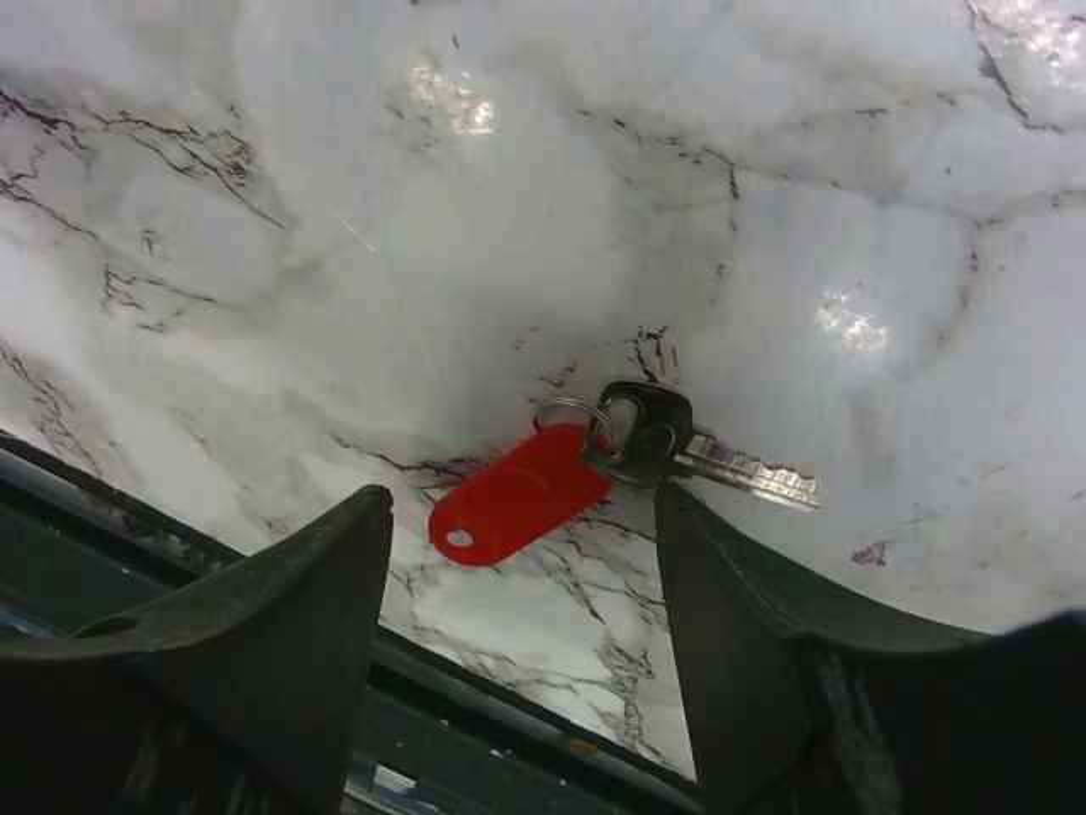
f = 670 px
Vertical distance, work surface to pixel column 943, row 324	0 cm.
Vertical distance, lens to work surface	12 cm.
